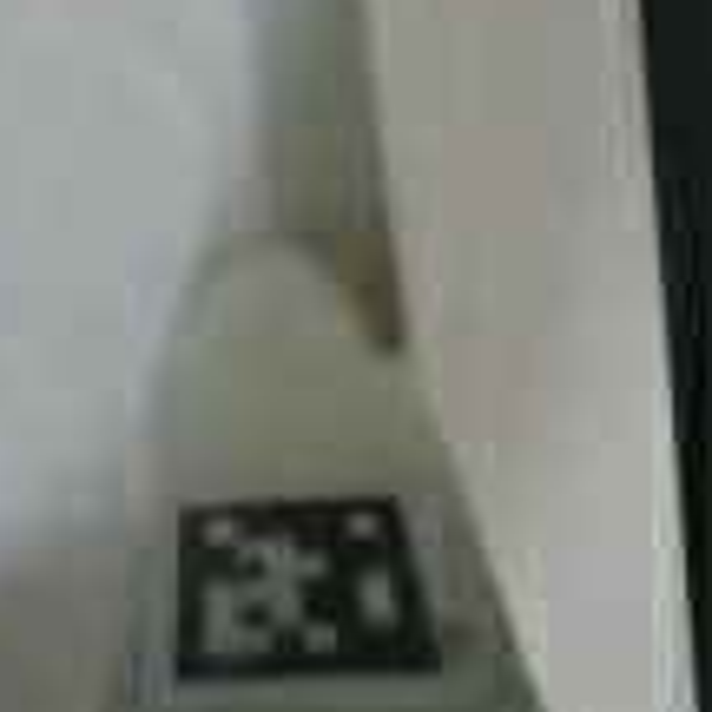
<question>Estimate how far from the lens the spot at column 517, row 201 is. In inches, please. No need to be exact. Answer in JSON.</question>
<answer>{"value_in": 4}</answer>
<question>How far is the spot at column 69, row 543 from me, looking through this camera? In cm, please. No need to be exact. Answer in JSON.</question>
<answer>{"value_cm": 14}</answer>
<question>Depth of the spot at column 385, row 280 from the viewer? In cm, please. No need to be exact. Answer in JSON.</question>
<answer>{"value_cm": 14}</answer>
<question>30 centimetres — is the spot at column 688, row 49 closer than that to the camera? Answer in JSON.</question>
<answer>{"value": true}</answer>
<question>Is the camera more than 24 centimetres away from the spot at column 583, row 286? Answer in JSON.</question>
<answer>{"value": false}</answer>
